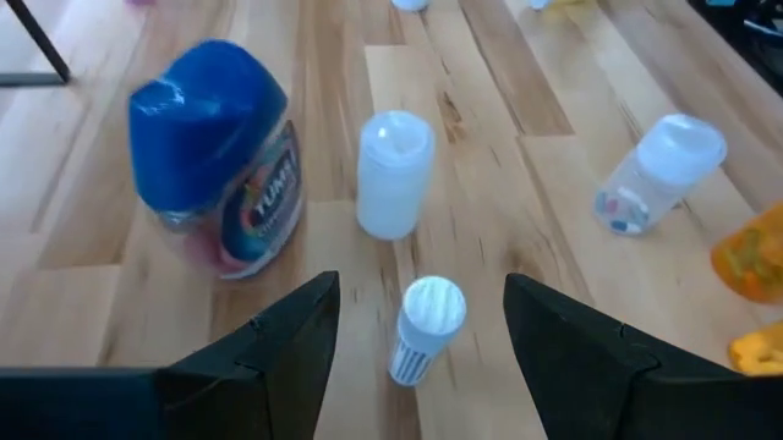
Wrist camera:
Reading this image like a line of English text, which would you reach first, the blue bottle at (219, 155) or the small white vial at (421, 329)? The blue bottle.
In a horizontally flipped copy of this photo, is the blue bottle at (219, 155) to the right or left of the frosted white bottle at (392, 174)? Right.
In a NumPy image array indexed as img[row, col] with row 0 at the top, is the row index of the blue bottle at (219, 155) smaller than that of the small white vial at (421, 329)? Yes.
